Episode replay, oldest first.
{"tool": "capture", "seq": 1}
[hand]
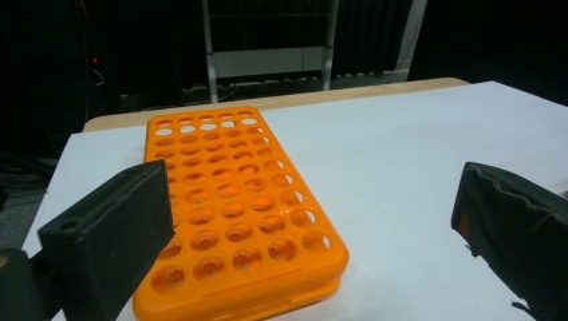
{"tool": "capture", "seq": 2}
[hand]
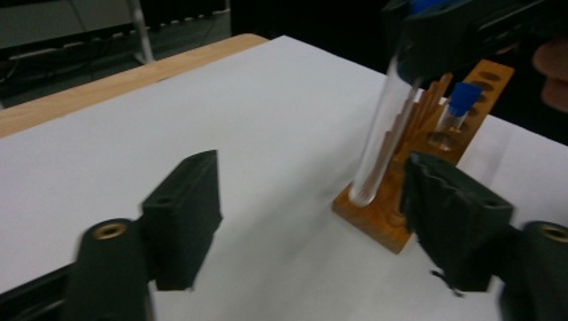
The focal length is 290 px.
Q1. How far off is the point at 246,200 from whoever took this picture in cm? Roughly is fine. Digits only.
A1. 27

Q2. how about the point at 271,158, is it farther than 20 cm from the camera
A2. Yes

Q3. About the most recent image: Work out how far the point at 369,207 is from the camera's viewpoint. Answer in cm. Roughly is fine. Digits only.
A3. 25

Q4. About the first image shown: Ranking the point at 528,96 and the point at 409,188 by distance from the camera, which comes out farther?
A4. point at 528,96

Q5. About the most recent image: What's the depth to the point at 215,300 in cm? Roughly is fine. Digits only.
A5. 20

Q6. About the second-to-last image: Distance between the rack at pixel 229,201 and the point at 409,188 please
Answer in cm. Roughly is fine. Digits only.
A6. 20

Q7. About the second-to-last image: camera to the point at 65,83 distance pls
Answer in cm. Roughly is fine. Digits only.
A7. 118

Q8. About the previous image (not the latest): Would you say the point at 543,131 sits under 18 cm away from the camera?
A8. No

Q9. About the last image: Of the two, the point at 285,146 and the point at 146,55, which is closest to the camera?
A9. point at 285,146

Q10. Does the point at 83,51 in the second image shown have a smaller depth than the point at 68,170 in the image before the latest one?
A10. No

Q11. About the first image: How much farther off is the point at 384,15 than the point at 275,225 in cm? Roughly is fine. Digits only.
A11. 213

